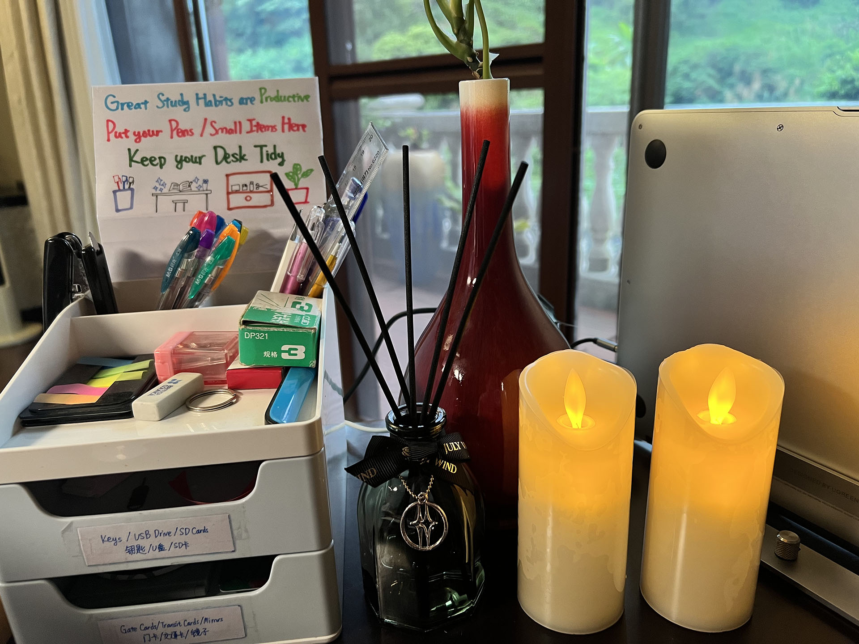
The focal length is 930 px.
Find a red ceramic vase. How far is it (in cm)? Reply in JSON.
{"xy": [494, 315], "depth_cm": 60.6}
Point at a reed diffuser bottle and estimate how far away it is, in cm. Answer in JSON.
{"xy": [418, 450], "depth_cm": 53.2}
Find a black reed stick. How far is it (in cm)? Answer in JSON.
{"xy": [452, 279], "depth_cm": 54.7}
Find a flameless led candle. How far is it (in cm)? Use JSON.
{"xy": [710, 486], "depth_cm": 52.1}
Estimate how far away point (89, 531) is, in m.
0.523
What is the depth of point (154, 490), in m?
0.535
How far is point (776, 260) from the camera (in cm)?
59.6
